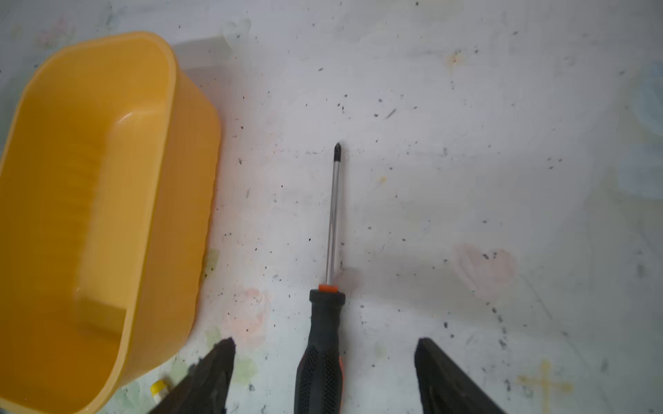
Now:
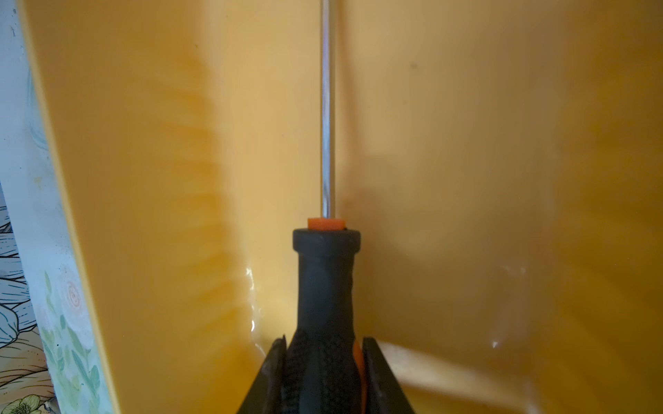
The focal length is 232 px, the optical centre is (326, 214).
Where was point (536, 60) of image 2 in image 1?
[214, 177]
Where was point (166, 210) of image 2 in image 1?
[50, 204]
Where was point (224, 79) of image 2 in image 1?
[115, 153]
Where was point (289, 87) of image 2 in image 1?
[143, 164]
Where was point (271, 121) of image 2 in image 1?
[130, 176]
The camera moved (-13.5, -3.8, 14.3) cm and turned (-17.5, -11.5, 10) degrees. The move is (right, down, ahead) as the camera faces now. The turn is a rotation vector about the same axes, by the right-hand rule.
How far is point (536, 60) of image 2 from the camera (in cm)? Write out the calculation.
Match in image 1: (214, 177)
Lens distortion: small, but non-square pixels can throw off triangulation
Depth by eye ≈ 7.2 cm
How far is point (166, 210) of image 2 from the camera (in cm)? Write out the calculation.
Match in image 1: (50, 204)
Lens distortion: small
With the camera's turn undone = (50, 204) rotated by (17.5, 11.5, -10) degrees = (133, 177)
Parallax in x = 133 - 166 = -33 px
Pixels from centre = 133 - 326 = -193 px
Depth = (focal length * move right - pixels from centre * move ahead) / parallax = (232 * (-13.5) - (-193) * 14.3) / (-33) = (-3132 - (-2759.9)) / (-33) = -372.1 / (-33) = 11.3 cm
